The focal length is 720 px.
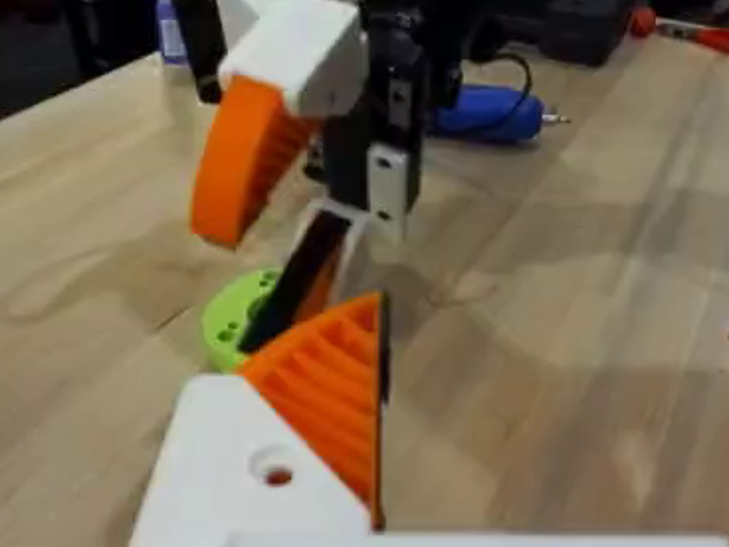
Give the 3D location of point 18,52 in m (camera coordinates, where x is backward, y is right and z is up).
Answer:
(-3.080, -1.434, 0.918)

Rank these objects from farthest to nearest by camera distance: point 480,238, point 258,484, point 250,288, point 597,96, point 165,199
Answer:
point 597,96, point 165,199, point 480,238, point 250,288, point 258,484

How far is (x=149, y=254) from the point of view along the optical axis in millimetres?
498

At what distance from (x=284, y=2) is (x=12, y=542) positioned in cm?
25.8

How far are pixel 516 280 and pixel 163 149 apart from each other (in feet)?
1.066

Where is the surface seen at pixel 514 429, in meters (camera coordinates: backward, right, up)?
(-0.376, 0.079, -0.082)

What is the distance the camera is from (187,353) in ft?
1.379

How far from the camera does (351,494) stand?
0.104 m

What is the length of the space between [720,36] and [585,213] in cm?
43.6

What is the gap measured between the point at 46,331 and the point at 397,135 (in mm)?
250

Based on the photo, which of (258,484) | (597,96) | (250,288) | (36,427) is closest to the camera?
(258,484)

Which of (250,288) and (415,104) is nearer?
(415,104)

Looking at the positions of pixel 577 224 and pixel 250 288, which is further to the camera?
pixel 577 224

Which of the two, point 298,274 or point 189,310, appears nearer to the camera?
point 298,274

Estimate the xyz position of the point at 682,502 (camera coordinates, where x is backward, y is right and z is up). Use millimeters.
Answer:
(-340, 154, -110)

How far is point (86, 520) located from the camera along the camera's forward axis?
333 millimetres

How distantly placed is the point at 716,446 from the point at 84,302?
0.375m

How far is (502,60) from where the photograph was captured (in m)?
0.783

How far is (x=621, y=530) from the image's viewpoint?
0.328 meters

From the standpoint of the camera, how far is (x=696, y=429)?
1.233ft

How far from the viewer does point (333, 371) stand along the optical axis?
0.133 m

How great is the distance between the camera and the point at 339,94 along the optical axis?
288 mm

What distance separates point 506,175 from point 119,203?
30.3cm
